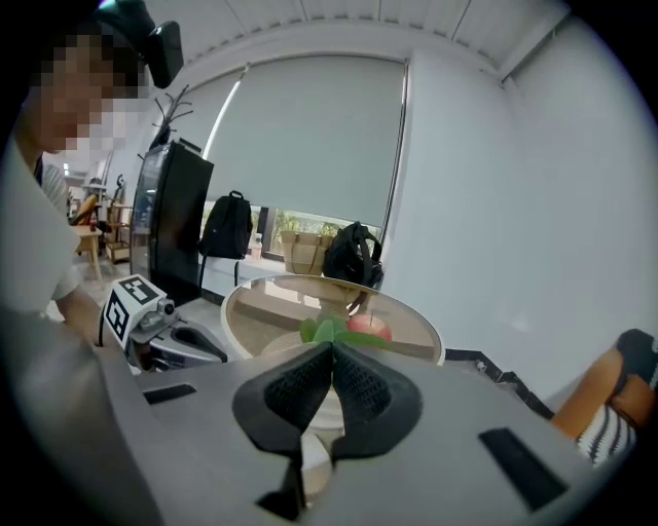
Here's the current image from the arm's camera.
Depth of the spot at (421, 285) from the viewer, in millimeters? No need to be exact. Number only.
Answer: 845
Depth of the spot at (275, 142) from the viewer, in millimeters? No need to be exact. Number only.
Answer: 1024
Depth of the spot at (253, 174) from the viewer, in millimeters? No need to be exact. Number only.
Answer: 1076
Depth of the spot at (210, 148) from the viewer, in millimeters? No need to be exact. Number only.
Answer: 1088
